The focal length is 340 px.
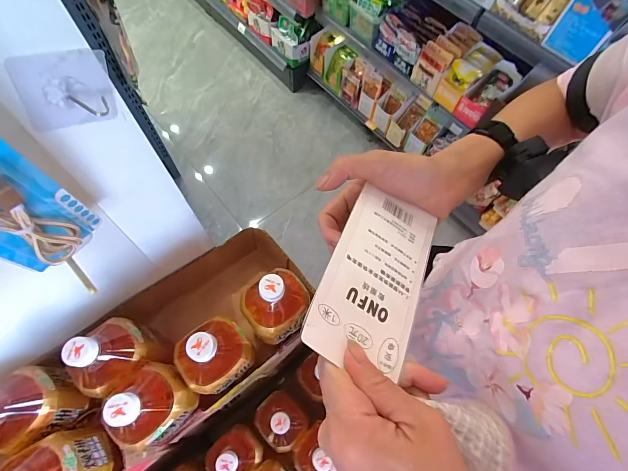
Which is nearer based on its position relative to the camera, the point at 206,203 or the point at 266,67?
the point at 206,203

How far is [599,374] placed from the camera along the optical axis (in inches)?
6.33

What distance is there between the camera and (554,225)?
7.78 inches

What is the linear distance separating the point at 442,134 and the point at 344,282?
4.267 ft

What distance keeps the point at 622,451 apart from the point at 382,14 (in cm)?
141.4

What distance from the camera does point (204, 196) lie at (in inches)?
60.84

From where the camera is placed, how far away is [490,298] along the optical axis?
229 millimetres

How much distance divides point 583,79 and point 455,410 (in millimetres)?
315

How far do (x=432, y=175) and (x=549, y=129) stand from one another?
15.6 cm

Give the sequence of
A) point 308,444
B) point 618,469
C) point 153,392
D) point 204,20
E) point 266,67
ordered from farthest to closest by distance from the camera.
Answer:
point 204,20 → point 266,67 → point 308,444 → point 153,392 → point 618,469

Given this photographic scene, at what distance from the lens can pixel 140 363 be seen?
0.436 m

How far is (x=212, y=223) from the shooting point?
1487mm

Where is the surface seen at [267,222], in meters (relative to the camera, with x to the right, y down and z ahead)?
(-0.195, -0.054, 1.443)

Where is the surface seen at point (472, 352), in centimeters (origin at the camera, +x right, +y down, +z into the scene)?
(10.7, 7.9, 23.1)

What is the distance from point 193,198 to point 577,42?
4.565 ft

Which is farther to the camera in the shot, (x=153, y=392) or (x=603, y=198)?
(x=153, y=392)

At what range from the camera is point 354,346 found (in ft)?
0.641

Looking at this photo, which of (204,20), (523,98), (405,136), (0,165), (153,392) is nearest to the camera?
(0,165)

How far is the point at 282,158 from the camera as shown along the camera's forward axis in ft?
5.274

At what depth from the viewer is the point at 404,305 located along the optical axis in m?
0.231

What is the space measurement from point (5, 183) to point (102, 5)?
924mm

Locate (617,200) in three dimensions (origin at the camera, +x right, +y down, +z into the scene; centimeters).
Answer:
(15.6, -1.8, 17.7)
